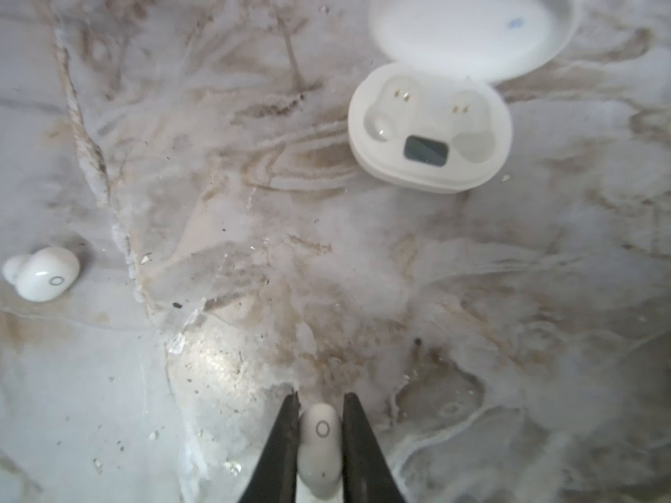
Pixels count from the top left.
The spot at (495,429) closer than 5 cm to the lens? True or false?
false
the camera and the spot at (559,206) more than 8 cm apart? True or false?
true
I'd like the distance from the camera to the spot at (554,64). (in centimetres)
about 12.5 cm
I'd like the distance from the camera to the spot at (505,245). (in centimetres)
about 12.1 cm
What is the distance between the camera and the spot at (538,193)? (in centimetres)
about 12.3 cm
